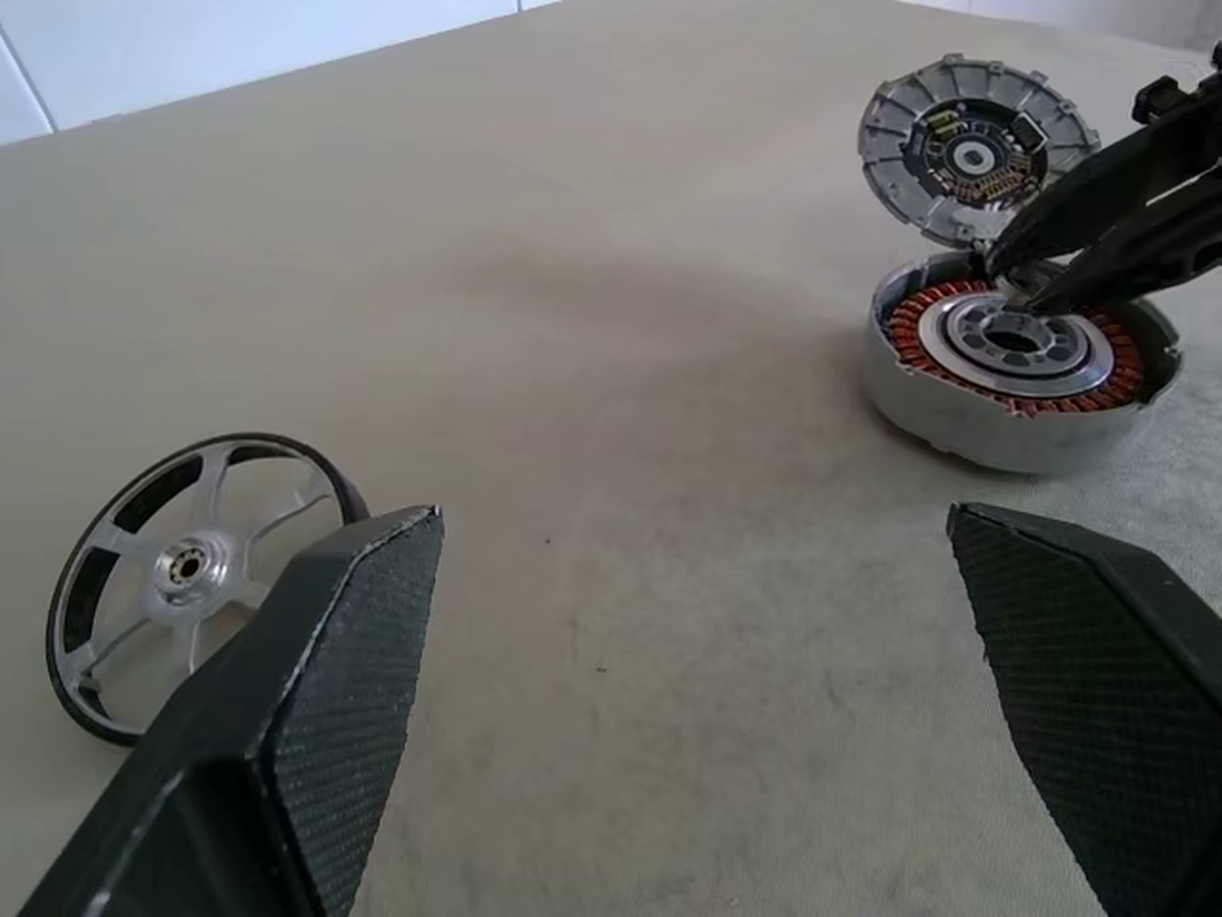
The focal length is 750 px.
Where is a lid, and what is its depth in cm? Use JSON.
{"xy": [961, 142], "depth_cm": 28.2}
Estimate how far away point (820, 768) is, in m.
0.174
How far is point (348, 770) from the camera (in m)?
0.069
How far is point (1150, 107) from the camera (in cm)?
23.1
